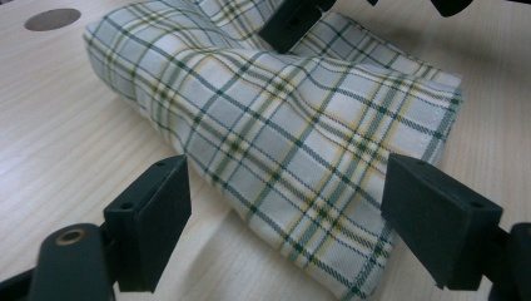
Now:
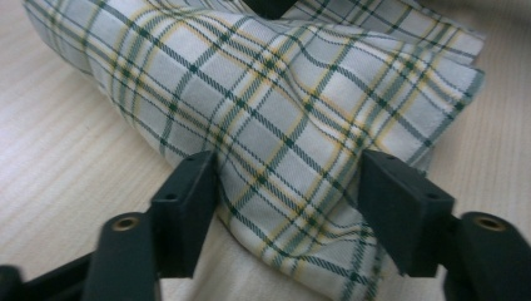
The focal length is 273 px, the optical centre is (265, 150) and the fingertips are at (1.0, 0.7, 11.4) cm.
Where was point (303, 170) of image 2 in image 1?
[313, 166]
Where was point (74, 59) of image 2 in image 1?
[122, 88]
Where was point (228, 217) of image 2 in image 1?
[247, 215]
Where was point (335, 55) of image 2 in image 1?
[335, 80]
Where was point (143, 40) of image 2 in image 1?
[180, 70]
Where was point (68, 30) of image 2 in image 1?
[120, 65]
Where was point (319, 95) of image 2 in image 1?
[324, 111]
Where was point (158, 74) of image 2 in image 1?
[190, 94]
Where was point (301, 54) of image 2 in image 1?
[306, 79]
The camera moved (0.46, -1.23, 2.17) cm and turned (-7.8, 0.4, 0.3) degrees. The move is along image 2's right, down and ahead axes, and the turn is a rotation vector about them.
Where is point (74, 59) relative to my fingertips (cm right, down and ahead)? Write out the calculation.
In image 1: (122, 88)
Lens distortion: small
Corrected for the turn = (122, 88) rotated by (7.8, -0.4, -0.3) degrees = (113, 48)
Parallax in x = 113 - 74 = 39 px
Pixels from centre = 113 - 265 = -152 px
Depth = (focal length × move right - pixels from centre × move ahead) / parallax = (273 × 0.46 - (-152) × 2.17) / 39 = (125.58 - (-329.84)) / 39 = 455.42 / 39 = 11.7 cm
Right of the camera ≈ -8.3 cm
Down from the camera ≈ -4.0 cm
From the fingertips = (right, down, depth) - fingertips = (-8.3, -4.0, 11.7) - (1.0, 0.7, 11.4) = (-9.3, -4.7, 0.3) cm
If I closed now, would that point be between the fingertips? no
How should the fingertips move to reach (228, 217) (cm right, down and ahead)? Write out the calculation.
In image 1: (247, 215)
Lens distortion: small
Corrected for the turn = (247, 215) rotated by (7.8, -0.4, -0.3) degrees = (246, 177)
Parallax in y = 177 - 217 = -40 px
Pixels from centre = 177 - 150 = 27 px
Depth = (focal length × move down - pixels from centre × move ahead) / parallax = (273 × (-1.23) - 27 × 2.17) / (-40) = (-335.79 - 58.59) / (-40) = -394.38 / (-40) = 9.9 cm
Right of the camera = (x - centre x) × depth / focal length = (228 - 265) × 9.9 / 273 = -1.3 cm
Down from the camera = (y - centre y) × depth / focal length = (217 - 150) × 9.9 / 273 = 2.4 cm
From the fingertips = (right, down, depth) - fingertips = (-1.3, 2.4, 9.9) - (1.0, 0.7, 11.4) = (-2.3, 1.7, -1.5) cm
If I closed now, would that point be between the fingertips? maybe
